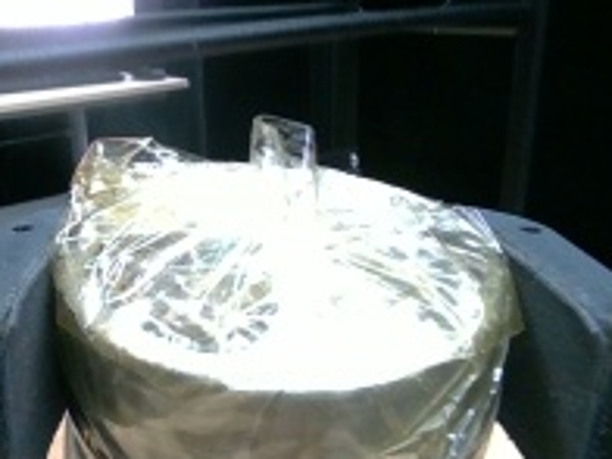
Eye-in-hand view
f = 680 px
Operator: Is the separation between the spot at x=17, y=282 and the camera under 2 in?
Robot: nope
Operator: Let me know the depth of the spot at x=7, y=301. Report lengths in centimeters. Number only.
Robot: 7.3
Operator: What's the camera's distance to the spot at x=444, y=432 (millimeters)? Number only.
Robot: 78
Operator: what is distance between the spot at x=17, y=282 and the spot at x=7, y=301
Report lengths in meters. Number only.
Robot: 0.005
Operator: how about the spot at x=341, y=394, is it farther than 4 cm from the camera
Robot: yep
